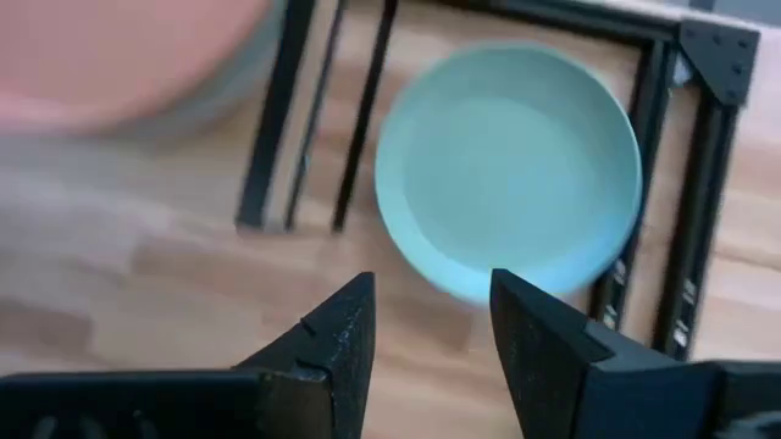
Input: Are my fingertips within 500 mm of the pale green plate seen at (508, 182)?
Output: Yes.
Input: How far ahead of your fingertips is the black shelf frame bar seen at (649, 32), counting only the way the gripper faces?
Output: About 254 mm, forward only.
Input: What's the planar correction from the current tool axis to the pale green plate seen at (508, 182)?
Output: It's 79 mm right and 29 mm down in the gripper's frame.
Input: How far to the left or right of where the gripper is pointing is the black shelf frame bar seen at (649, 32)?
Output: 192 mm right or so.
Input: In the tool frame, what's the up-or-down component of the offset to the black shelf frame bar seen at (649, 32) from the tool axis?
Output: I'd say 87 mm up.
